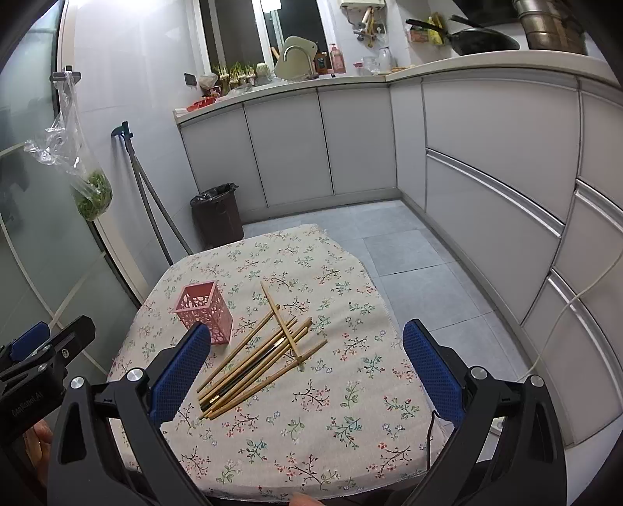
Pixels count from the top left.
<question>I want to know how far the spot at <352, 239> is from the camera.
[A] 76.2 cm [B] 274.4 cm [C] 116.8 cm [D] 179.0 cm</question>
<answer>C</answer>
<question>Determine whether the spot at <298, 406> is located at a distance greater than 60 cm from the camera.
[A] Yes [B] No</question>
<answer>B</answer>
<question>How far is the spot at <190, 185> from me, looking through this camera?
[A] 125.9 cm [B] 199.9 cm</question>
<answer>A</answer>
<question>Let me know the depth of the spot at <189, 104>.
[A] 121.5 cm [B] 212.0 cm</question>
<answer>A</answer>
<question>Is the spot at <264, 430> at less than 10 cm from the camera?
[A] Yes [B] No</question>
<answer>B</answer>
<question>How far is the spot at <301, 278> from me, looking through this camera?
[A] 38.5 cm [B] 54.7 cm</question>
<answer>B</answer>
